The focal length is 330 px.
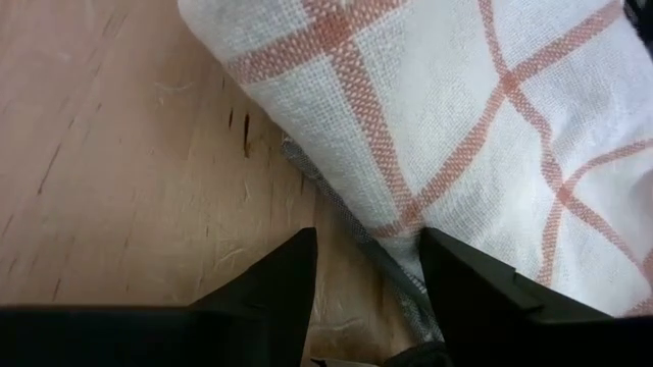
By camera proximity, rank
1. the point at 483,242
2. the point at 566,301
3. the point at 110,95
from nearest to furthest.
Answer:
the point at 566,301, the point at 110,95, the point at 483,242

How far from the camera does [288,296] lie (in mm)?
69

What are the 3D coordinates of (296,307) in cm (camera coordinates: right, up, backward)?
(-0.8, -2.8, -7.7)

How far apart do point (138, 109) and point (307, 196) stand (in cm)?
5.8

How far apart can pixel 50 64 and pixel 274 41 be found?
0.060 m

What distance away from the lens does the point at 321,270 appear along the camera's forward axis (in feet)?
0.371

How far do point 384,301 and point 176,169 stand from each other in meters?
0.087

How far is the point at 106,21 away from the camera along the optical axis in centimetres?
9.3

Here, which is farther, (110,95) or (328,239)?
(328,239)

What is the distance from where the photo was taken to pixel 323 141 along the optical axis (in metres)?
0.086

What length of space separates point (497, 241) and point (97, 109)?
13.2 cm

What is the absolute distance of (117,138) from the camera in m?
0.088

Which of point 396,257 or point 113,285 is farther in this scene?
point 396,257

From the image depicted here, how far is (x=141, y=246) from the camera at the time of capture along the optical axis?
3.36 inches

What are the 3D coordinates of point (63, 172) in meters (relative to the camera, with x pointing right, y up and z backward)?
(-0.065, 0.004, -0.080)

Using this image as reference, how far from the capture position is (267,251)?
104 mm

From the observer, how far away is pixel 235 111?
0.356ft

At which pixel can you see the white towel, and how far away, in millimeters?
(460, 112), 112 millimeters
